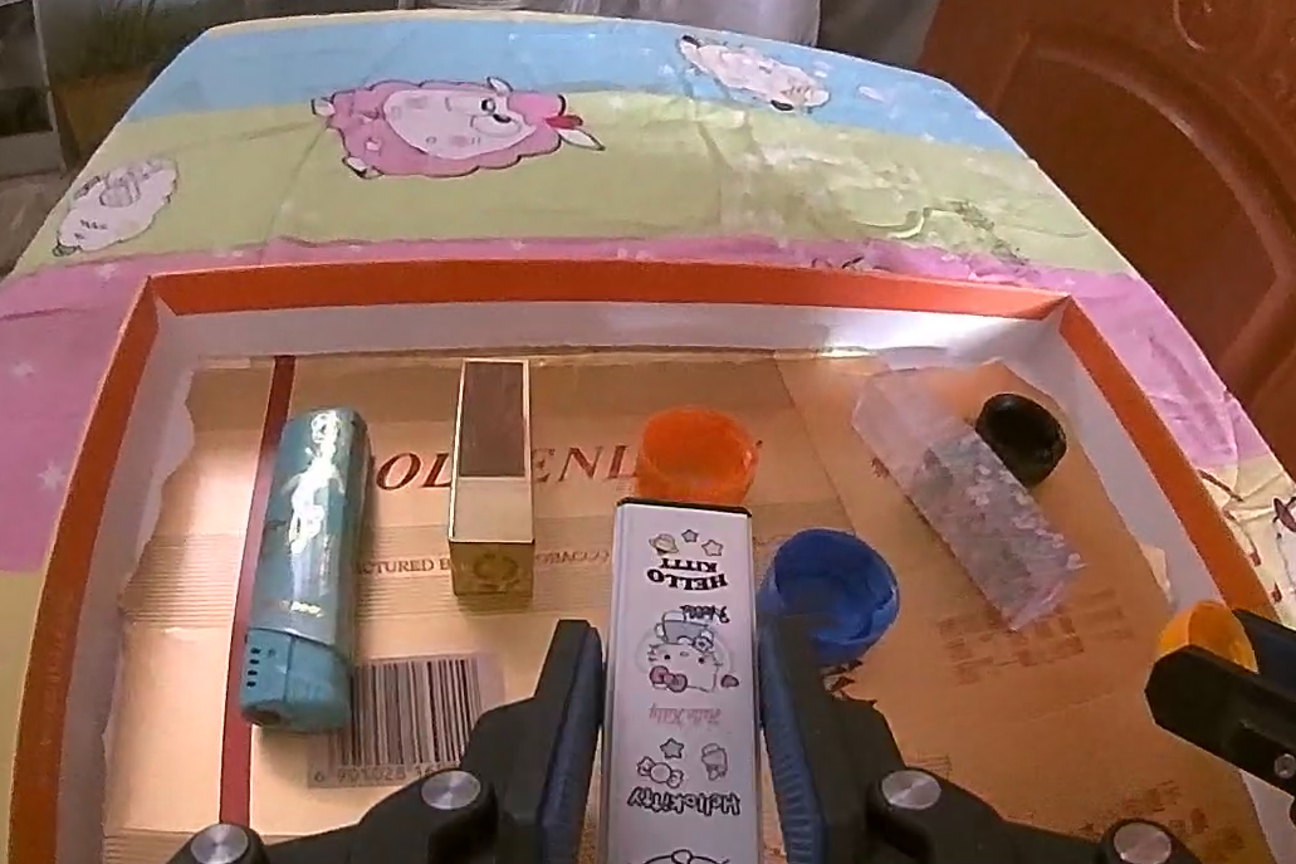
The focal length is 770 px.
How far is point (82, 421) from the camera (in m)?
0.168
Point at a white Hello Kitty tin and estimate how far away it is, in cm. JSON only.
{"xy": [680, 770], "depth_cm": 10.7}
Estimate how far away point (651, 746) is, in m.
0.109
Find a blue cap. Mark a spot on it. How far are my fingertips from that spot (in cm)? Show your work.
Where the fingertips would meet: pixel (683, 644), depth ≈ 13.1 cm
Blue cap: pixel (827, 576), depth ≈ 17.3 cm
Forward = object depth - fingertip depth = 17.3 - 13.1 = 4.2 cm
Right of the fingertips ≈ 3.3 cm
Down from the fingertips ≈ -0.4 cm
Total distance = √(forward² + right² + down²) = √(4.2² + 3.3² + (-0.4)²) = 5.4 cm
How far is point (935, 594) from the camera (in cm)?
18.7
